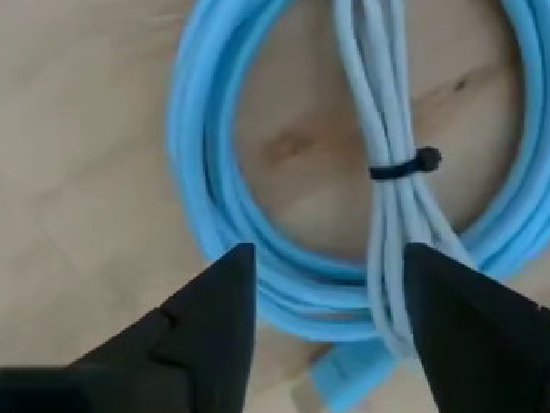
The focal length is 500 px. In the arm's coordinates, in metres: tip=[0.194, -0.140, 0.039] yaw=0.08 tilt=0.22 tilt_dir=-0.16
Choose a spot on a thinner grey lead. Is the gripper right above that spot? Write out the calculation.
Thinner grey lead: at (390, 184)
Going straight down, the gripper lands at: (282, 176)
Gap right in the picture ~ 0.024 m
Gap up in the picture ~ 0.005 m
Picture right, in the arm's axes = (cos(yaw), sin(yaw)) = (cos(0.08), sin(0.08)) = (0.997, 0.080)
Picture up, in the arm's axes = (-sin(yaw), cos(yaw)) = (-0.080, 0.997)
Move = gap right * picture right + gap up * picture up = 0.024 * (0.997, 0.080) + 0.005 * (-0.080, 0.997) = (0.024, 0.007) m
Target = tip + move = (0.194, -0.140) + (0.024, 0.007) = (0.218, -0.133) m
Distance to move = sqrt(0.024**2 + 0.007**2) = 0.025 m
Lined up (within 0.02 m)? 0.025 >= 0.02, so no
